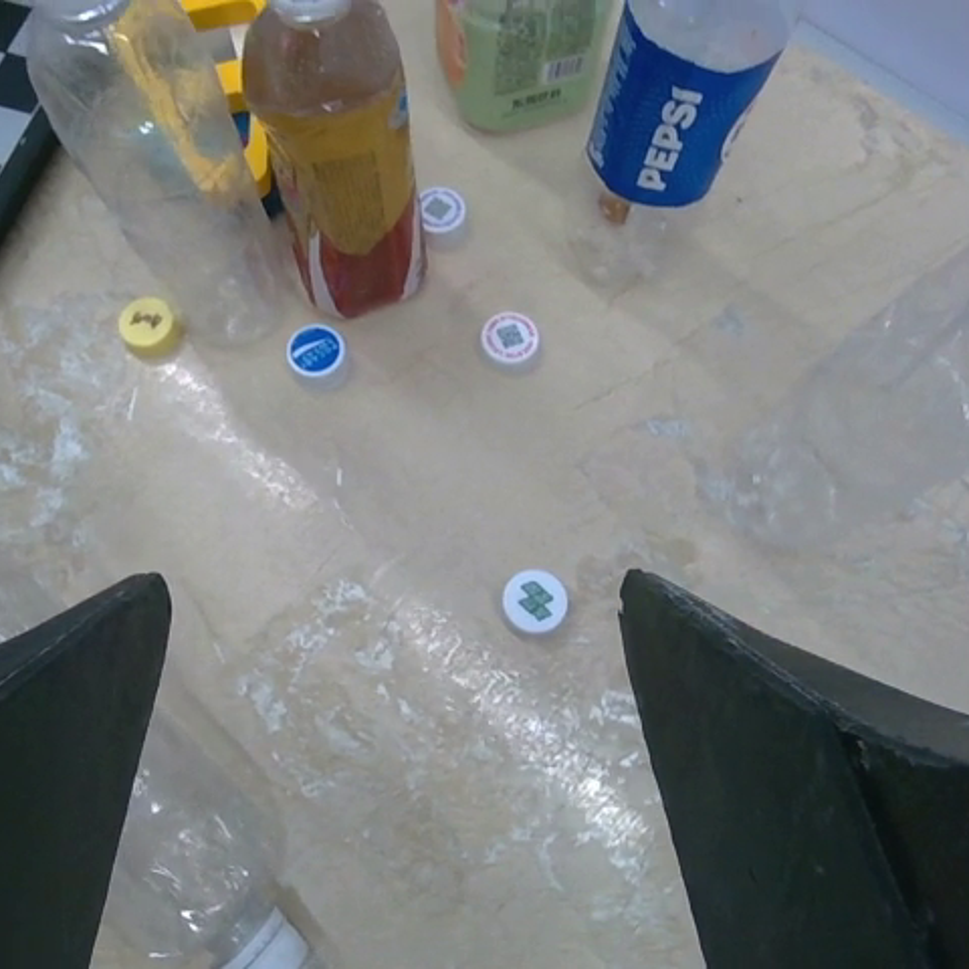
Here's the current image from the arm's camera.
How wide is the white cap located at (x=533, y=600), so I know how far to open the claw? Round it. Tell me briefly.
The white cap located at (x=533, y=600): about 3 cm.
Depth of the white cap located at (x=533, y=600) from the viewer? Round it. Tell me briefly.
The white cap located at (x=533, y=600) sits about 35 cm away.
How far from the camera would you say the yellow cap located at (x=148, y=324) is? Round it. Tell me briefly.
About 40 cm from the camera.
